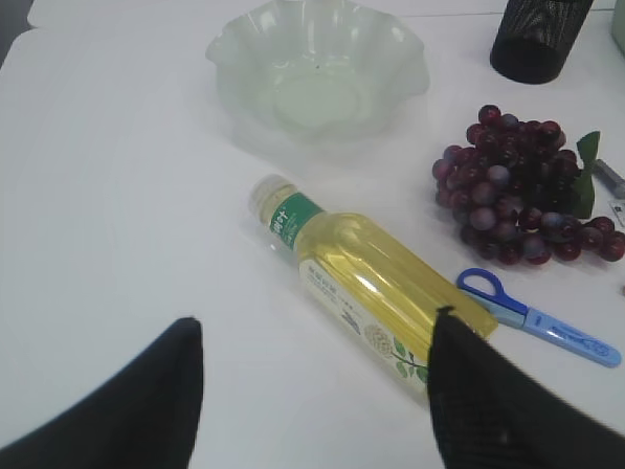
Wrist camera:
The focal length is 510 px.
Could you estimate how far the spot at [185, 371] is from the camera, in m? Approximately 0.104 m
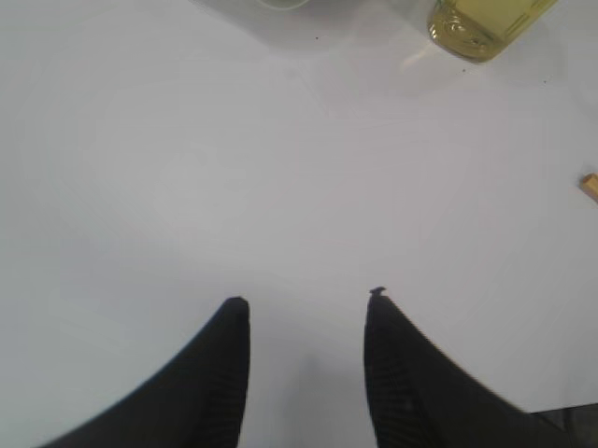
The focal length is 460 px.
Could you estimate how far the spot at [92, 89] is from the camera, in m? Approximately 0.323 m
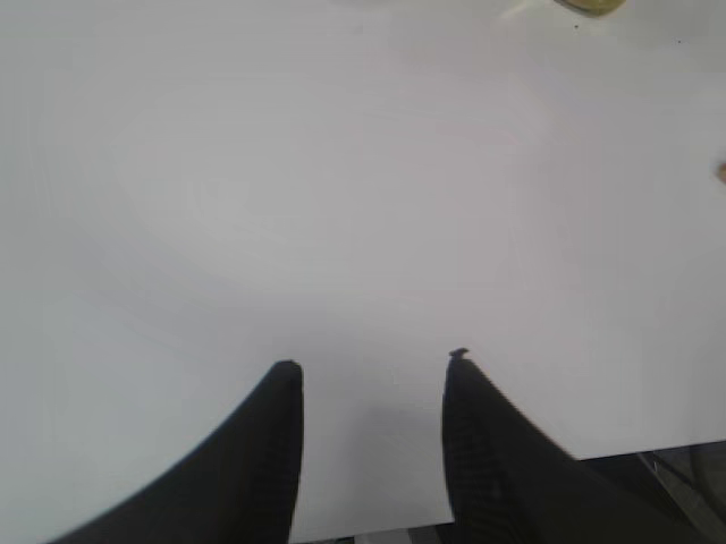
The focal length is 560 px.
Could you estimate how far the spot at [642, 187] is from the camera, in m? Approximately 0.337 m
